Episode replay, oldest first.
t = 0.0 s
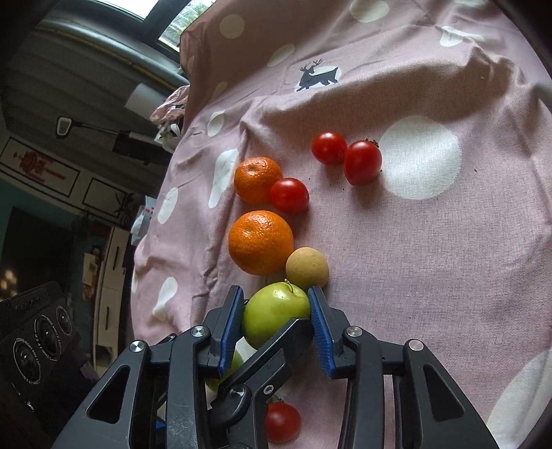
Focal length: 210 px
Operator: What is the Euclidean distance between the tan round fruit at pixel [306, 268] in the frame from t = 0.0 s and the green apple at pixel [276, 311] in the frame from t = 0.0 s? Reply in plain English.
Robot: Measured in 3D, the distance from the tan round fruit at pixel [306, 268] in the frame from t = 0.0 s to the green apple at pixel [276, 311] in the frame from t = 0.0 s is 3.4cm.
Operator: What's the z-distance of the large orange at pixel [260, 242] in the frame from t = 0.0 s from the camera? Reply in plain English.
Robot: The camera depth at the large orange at pixel [260, 242] in the frame from t = 0.0 s is 13.1cm.
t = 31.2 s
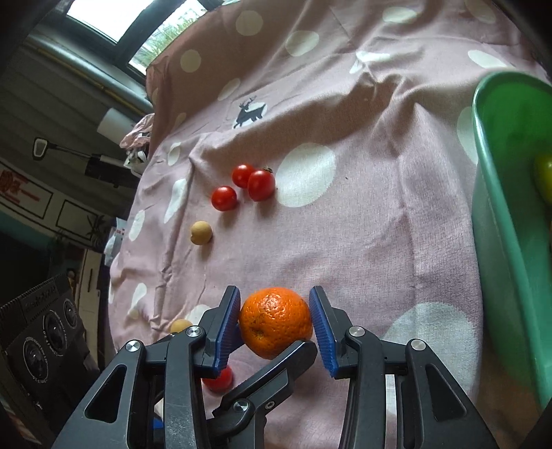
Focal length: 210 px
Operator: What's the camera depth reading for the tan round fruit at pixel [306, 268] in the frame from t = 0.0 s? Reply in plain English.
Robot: From where the picture was taken, the tan round fruit at pixel [306, 268] in the frame from t = 0.0 s is about 12.3cm away.
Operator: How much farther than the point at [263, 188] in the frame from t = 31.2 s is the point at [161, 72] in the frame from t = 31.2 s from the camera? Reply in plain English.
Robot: From the camera, the point at [161, 72] in the frame from t = 31.2 s is more distant than the point at [263, 188] in the frame from t = 31.2 s by 19.6cm.
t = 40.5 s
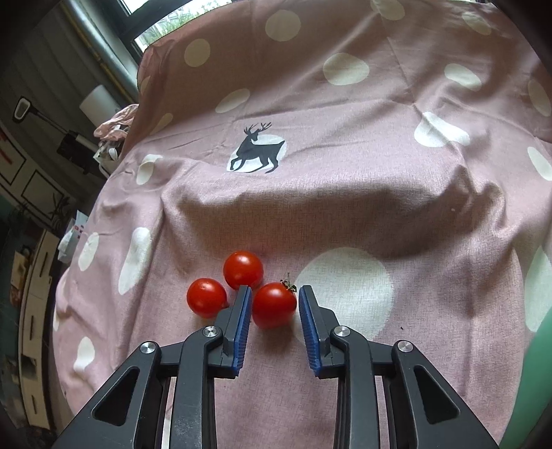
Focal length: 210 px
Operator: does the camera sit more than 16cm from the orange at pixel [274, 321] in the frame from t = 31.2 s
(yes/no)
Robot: no
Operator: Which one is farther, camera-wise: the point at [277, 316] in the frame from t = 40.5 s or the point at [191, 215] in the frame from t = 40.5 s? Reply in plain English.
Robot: Looking at the point at [277, 316] in the frame from t = 40.5 s and the point at [191, 215] in the frame from t = 40.5 s, the one further back is the point at [191, 215] in the frame from t = 40.5 s.
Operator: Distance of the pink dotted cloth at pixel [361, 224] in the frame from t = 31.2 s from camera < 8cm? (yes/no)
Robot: no
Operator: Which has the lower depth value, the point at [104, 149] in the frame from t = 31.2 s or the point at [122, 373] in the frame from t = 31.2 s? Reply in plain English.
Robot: In the depth comparison of the point at [104, 149] in the frame from t = 31.2 s and the point at [122, 373] in the frame from t = 31.2 s, the closer one is the point at [122, 373] in the frame from t = 31.2 s.
